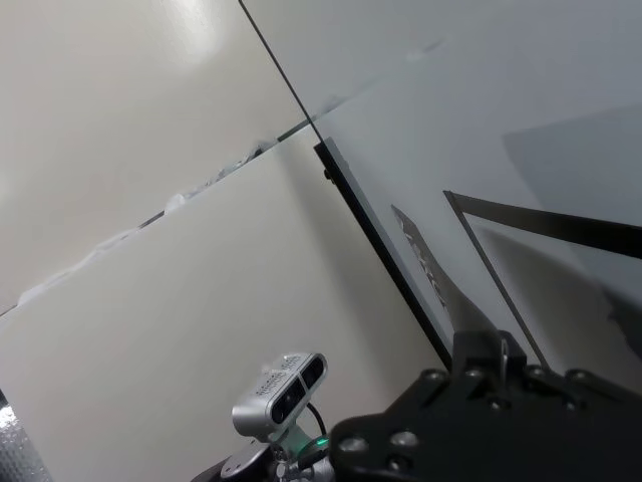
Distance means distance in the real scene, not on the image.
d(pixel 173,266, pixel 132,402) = 24.7 cm
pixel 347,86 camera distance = 52.1 cm
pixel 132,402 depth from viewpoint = 107.0 cm
